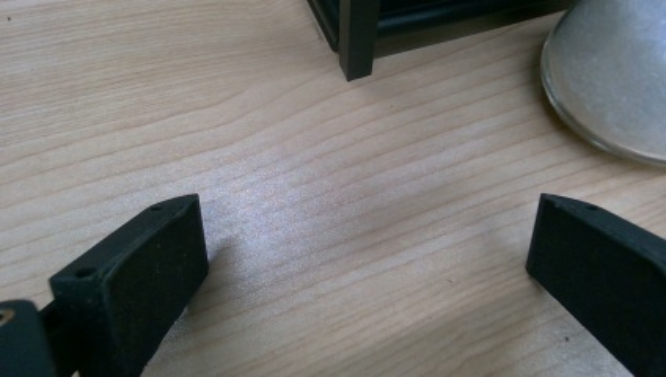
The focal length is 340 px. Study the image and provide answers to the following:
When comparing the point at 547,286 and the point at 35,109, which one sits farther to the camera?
the point at 35,109

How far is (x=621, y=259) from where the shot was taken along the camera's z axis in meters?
0.070

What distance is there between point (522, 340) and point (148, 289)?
4.66 inches

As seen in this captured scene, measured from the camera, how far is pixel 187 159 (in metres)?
0.143

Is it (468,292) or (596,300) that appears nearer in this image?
(596,300)

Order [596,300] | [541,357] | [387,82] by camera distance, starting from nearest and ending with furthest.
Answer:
[596,300] → [541,357] → [387,82]

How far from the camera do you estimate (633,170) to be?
14.7 centimetres

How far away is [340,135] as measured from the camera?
0.492ft

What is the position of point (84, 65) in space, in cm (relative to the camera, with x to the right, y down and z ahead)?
(-12.0, -5.9, 16.2)

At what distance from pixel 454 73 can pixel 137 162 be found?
150 mm

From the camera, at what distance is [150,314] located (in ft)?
0.231

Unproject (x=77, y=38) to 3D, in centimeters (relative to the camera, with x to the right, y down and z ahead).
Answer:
(-12.8, -7.6, 17.0)

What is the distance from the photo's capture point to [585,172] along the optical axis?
145mm

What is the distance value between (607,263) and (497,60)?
127 millimetres

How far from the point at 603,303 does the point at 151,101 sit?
176 mm

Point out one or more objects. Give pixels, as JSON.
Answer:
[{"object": "rack leg", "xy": [357, 38]}]

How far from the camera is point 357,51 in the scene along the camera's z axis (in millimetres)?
144

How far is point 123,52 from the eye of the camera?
166 millimetres
